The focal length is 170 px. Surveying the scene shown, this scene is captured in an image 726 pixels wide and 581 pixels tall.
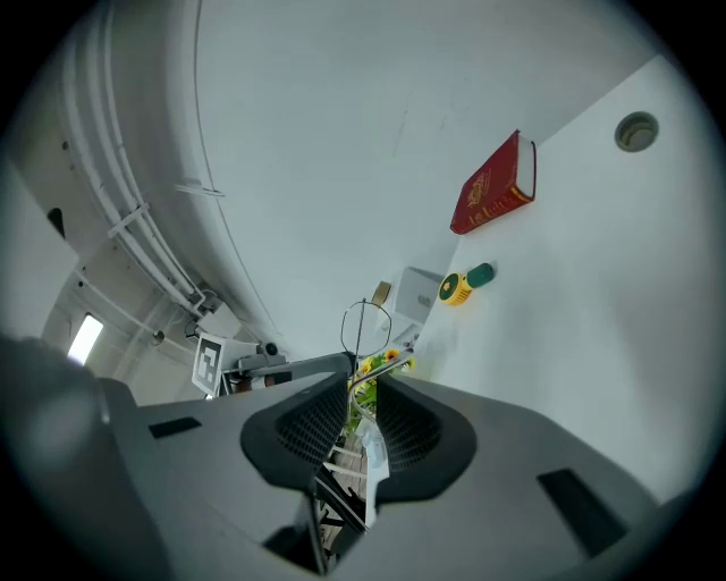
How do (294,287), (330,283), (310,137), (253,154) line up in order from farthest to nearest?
(294,287)
(330,283)
(253,154)
(310,137)

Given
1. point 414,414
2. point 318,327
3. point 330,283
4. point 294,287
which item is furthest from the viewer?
point 318,327

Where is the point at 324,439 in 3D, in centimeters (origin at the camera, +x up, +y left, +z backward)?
(-8.0, 1.9, -7.2)

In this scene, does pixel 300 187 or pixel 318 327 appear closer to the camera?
pixel 300 187

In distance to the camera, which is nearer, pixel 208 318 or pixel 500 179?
pixel 500 179

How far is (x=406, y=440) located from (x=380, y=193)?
0.73 m

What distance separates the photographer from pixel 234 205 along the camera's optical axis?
0.96m

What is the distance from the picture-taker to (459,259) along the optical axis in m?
0.45

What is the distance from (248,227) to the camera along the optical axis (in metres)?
1.08

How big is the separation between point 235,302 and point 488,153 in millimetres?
3642

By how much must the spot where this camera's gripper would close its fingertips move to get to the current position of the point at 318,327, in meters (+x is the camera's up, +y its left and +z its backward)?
(-0.432, 0.523, -1.938)

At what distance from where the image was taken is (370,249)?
34.62 inches

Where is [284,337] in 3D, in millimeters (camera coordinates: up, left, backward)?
(-1011, 1568, -3248)

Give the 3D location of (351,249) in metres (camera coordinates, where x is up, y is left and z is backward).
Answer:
(0.213, 0.056, -0.926)

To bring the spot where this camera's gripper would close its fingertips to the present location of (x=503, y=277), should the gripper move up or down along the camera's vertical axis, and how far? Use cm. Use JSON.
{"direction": "up", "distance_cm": 7.2}

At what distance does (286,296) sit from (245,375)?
1.69 m

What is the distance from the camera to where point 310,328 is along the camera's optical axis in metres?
2.19

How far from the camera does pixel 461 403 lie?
0.06m

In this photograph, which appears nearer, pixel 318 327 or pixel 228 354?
pixel 228 354

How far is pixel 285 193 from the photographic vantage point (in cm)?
78.0

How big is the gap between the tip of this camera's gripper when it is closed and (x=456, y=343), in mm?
309

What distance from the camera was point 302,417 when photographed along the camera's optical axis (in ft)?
0.20

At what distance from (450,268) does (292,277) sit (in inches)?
48.63

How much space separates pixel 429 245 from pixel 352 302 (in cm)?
77.8

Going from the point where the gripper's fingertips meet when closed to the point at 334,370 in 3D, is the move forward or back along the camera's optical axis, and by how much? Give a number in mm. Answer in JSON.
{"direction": "forward", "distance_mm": 46}

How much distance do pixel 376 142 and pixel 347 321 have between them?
1430 millimetres

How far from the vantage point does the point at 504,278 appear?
254 mm
